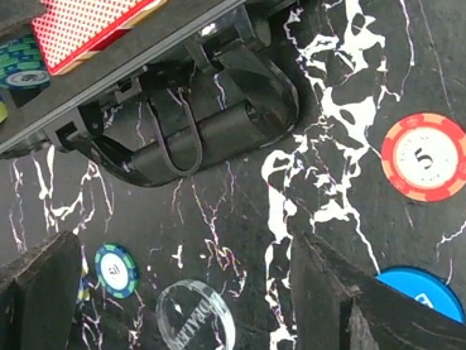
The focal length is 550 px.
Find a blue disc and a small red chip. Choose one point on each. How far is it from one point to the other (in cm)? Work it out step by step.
Blue disc: pixel (408, 274), depth ~ 25.7 cm
Small red chip: pixel (427, 150), depth ~ 24.0 cm
Difference in the image plane ~ 5.7 cm
Depth difference = 25.7 - 24.0 = 1.7 cm
Straight-line distance = sqrt(difference in the image plane**2 + depth difference**2) = sqrt(5.7**2 + 1.7**2) = 5.9 cm
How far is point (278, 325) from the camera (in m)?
0.316
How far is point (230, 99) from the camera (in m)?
0.301
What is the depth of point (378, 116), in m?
0.254
